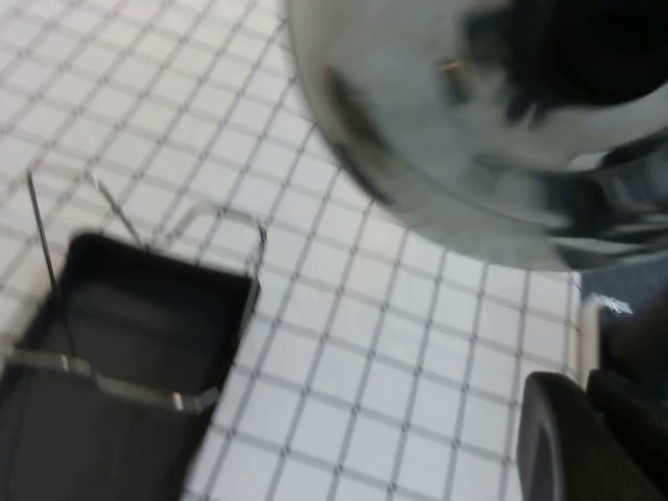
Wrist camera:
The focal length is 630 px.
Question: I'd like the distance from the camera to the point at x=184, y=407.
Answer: Depth: 0.459 m.

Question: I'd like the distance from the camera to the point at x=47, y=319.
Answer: Depth: 0.477 m.

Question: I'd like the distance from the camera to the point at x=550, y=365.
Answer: Depth: 0.541 m.

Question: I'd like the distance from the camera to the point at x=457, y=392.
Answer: Depth: 0.508 m.

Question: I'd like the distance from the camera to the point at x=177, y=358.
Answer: Depth: 0.480 m.

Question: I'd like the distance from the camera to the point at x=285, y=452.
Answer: Depth: 0.453 m.

